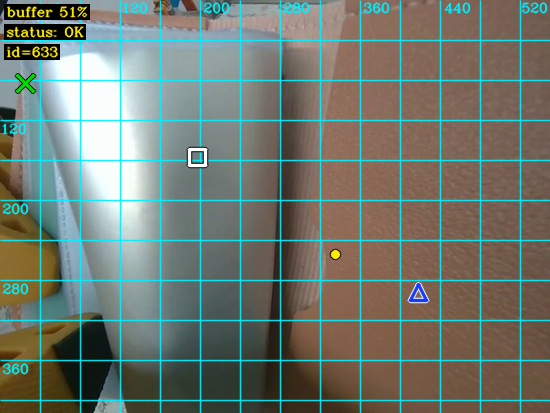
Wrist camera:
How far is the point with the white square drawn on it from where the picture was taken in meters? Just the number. 0.065
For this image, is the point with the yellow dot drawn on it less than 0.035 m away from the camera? No
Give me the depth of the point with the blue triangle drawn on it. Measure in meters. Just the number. 0.061
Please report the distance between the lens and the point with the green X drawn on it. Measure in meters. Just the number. 0.086
